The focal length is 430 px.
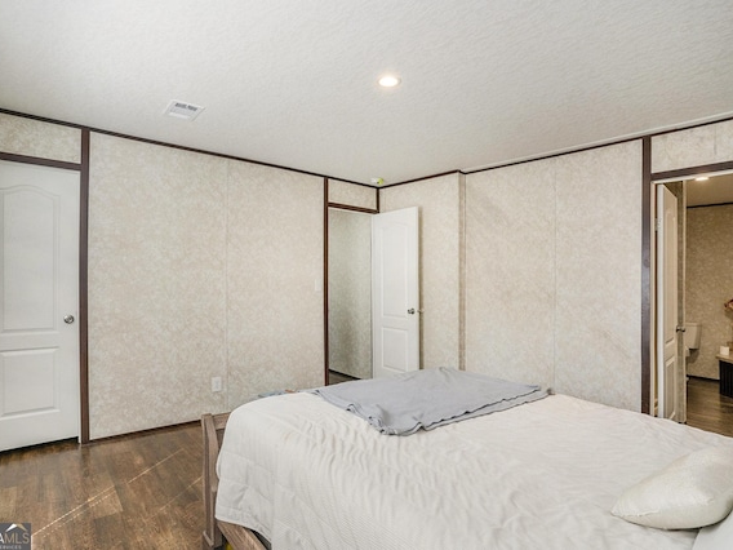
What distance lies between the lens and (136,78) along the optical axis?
255 cm

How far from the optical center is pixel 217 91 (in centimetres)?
272

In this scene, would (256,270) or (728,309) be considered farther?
(728,309)

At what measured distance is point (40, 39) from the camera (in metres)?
2.16

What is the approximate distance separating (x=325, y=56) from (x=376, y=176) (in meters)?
2.64

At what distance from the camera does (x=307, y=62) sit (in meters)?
2.37

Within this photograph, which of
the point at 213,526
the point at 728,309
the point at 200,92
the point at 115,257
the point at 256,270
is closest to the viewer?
the point at 213,526

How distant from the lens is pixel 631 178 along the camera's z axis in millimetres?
3506

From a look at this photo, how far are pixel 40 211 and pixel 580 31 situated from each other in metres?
3.70

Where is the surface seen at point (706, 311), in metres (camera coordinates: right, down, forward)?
(4.77, 0.52, 6.14)

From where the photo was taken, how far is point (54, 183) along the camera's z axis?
10.7 ft

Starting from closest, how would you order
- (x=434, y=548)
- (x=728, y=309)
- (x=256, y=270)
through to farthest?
(x=434, y=548) → (x=256, y=270) → (x=728, y=309)

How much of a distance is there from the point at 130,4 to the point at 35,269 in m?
2.25

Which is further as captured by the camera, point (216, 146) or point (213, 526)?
point (216, 146)

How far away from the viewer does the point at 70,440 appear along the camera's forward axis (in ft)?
11.0

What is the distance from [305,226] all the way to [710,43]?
353 centimetres

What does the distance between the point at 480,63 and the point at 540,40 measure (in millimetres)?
325

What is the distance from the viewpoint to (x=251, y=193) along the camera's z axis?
427 cm

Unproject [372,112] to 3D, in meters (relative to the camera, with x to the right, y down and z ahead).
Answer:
(0.04, -1.15, 3.07)

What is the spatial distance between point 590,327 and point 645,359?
18.4 inches

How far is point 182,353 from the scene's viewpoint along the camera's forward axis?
3.81 metres

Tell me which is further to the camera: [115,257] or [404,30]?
[115,257]

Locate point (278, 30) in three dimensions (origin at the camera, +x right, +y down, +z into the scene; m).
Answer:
(-0.42, -1.17, 2.07)
